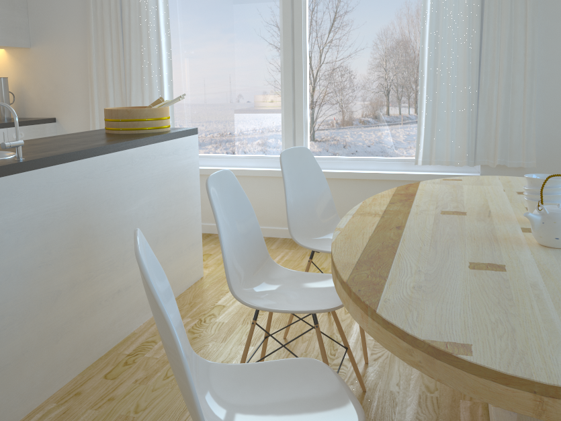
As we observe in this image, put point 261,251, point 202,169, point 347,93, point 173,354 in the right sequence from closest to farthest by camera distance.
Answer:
point 173,354 → point 261,251 → point 347,93 → point 202,169

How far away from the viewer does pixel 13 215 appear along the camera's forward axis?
2.12 meters

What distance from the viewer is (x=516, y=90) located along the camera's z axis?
396cm

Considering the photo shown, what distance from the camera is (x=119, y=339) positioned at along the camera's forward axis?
2881 millimetres

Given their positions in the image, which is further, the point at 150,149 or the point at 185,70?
the point at 185,70

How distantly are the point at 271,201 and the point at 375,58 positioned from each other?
1.34 m

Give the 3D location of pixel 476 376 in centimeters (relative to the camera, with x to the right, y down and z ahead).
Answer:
(34, 29, 107)

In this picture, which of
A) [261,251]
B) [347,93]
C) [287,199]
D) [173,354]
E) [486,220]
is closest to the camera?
[173,354]

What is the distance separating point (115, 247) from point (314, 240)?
0.94m

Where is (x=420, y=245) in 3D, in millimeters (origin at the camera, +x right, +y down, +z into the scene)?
(417, 104, 1796)

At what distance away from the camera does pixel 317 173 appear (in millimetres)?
3011

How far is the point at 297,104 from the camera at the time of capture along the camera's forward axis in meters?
4.53

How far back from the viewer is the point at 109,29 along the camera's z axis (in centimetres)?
470

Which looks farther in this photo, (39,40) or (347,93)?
(39,40)

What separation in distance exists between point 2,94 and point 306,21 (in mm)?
2644

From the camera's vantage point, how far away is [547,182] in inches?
77.6

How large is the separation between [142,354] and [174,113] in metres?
2.58

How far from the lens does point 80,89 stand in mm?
4957

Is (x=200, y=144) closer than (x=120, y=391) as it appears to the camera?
No

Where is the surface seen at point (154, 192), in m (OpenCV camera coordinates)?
(-0.67, -0.10, 3.13)

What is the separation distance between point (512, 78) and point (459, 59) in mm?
370

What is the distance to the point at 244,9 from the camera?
14.8ft

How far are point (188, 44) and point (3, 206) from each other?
2950 mm
